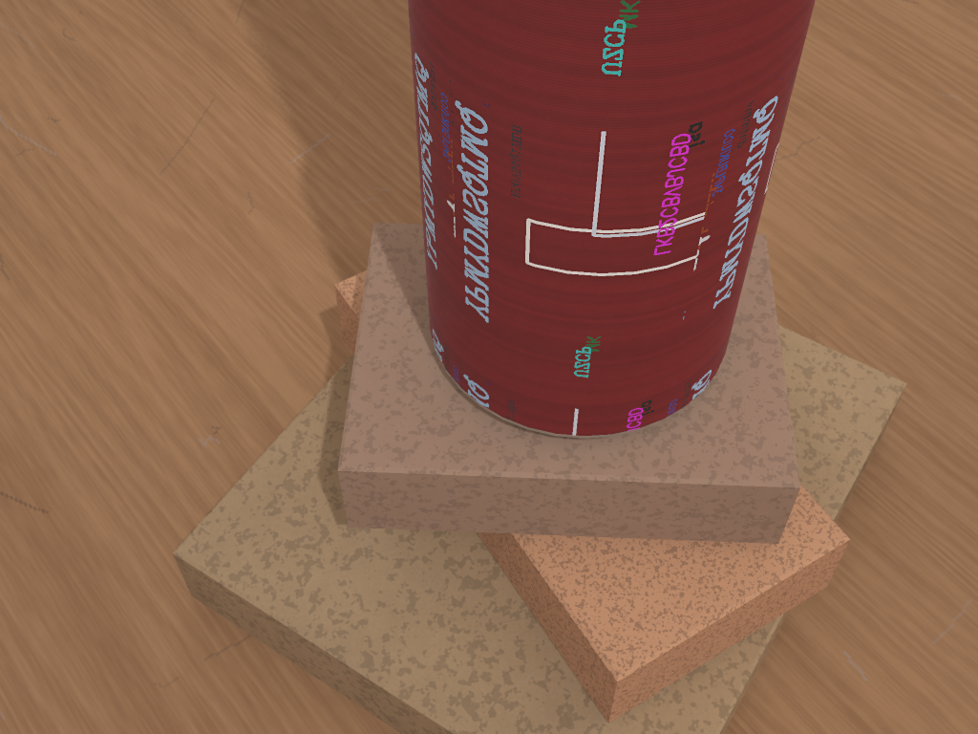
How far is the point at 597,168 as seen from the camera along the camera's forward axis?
0.181 metres

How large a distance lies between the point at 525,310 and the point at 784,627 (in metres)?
0.134

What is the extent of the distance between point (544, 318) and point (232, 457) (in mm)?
148

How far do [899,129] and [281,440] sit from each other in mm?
249

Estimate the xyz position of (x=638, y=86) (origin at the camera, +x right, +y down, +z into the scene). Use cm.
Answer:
(2.1, -4.0, 16.8)

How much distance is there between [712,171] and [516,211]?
32mm

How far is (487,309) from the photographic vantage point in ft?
0.713

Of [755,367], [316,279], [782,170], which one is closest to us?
[755,367]

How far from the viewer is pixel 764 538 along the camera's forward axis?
254 mm

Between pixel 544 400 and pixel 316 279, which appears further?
pixel 316 279

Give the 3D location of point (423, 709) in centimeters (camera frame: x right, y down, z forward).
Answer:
(-1.4, 7.6, 25.9)

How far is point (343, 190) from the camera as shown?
394mm

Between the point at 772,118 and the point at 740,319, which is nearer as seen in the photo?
the point at 772,118

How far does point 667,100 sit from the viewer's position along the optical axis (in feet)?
0.560

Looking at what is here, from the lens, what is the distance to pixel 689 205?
0.625 feet

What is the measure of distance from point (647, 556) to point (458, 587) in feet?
0.159

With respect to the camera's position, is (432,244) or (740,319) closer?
(432,244)

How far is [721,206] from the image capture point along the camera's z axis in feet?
0.641

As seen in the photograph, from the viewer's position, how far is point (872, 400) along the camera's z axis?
0.310m

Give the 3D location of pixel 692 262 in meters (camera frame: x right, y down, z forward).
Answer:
(0.035, -0.018, 0.203)

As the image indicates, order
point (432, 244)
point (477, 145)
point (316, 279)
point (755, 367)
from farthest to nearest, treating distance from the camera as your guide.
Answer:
point (316, 279) > point (755, 367) > point (432, 244) > point (477, 145)

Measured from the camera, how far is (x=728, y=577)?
0.252m

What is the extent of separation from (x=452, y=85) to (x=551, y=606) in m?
0.123
